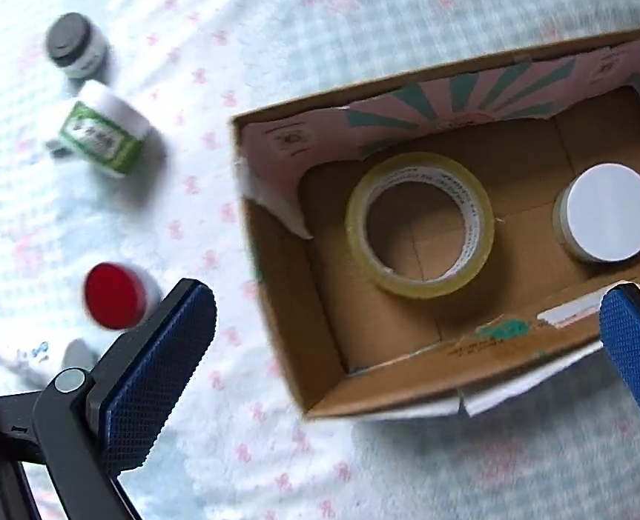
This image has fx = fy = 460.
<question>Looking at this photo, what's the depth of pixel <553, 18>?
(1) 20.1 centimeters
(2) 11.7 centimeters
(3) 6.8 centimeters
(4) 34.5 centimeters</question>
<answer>4</answer>
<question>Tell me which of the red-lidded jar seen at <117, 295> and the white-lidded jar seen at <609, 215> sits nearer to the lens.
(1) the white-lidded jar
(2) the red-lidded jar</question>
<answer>1</answer>
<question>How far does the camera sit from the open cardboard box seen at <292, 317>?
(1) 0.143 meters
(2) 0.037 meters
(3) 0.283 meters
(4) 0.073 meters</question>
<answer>3</answer>
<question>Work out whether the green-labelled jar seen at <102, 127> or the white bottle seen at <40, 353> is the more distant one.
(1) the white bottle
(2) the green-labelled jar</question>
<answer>1</answer>
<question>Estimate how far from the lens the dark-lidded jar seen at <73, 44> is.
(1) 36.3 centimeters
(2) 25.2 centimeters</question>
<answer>1</answer>
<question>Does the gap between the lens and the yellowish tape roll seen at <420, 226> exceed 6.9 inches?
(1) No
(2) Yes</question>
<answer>2</answer>
